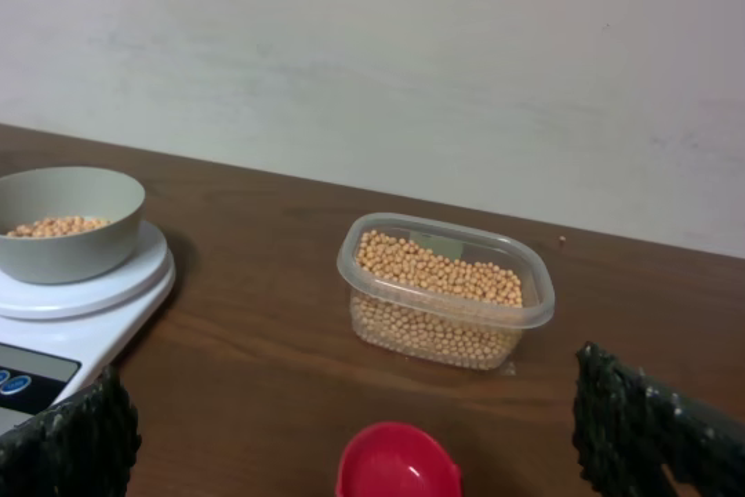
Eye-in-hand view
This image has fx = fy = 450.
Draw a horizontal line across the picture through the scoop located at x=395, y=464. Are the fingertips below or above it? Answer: Above
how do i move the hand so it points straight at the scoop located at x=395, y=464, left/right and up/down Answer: Right 30 mm; down 146 mm
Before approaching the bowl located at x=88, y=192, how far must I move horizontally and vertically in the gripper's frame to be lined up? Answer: Left 215 mm; down 44 mm
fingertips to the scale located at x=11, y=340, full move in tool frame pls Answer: Left 215 mm; down 104 mm; forward 164 mm
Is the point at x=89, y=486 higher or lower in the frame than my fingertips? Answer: Lower
